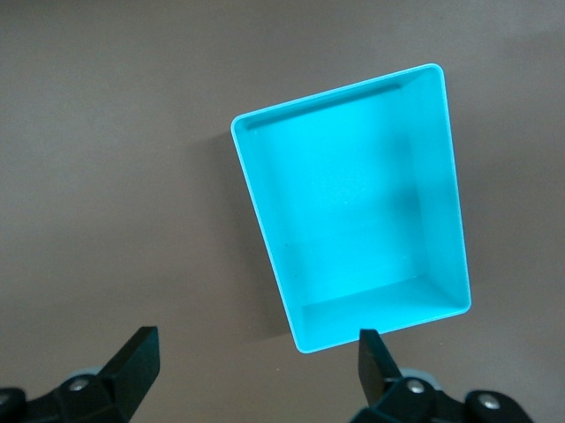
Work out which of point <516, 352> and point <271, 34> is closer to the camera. Point <271, 34>
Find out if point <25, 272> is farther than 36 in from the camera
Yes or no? No
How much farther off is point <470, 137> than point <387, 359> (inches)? 13.8 in
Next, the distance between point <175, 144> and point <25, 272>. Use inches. 11.8 in
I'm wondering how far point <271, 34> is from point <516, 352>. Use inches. 24.4 in
